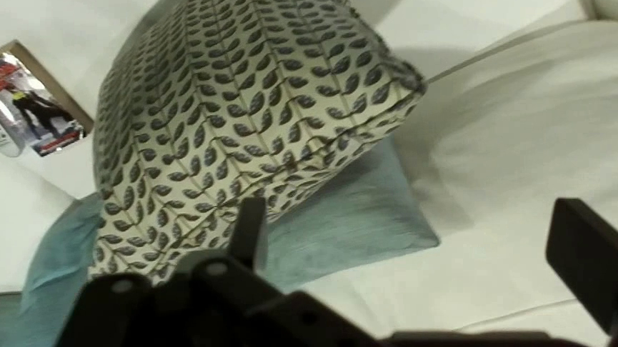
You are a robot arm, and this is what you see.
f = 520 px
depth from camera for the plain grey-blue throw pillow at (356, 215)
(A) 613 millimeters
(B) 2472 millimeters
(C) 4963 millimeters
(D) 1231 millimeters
A
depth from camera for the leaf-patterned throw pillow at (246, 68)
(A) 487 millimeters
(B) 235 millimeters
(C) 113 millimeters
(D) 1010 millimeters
A
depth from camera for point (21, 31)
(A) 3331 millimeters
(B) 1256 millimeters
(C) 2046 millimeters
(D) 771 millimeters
D
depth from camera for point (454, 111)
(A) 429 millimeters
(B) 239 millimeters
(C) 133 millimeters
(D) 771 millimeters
D
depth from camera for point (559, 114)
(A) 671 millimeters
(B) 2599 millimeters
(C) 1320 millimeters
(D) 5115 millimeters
A
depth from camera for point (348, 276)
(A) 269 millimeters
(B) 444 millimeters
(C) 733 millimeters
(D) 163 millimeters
C
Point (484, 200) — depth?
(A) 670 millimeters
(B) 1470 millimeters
A
